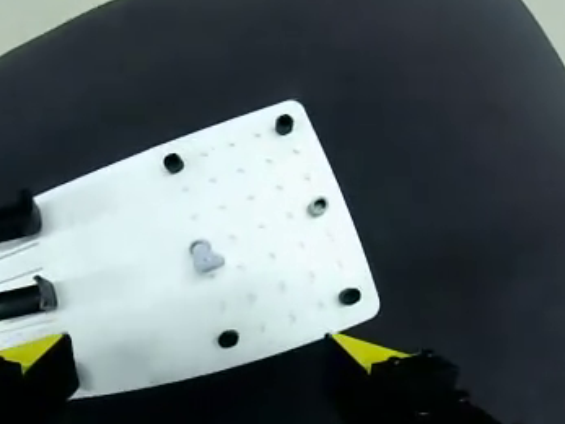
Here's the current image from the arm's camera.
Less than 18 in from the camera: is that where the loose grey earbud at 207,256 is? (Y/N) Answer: Y
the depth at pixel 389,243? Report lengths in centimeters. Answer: 23.3 cm
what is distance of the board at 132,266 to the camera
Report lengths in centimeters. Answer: 21.2 cm
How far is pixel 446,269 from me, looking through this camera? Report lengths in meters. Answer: 0.232 m
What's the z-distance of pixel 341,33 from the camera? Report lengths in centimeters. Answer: 26.9 cm
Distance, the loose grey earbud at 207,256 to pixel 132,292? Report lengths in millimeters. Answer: 67 mm
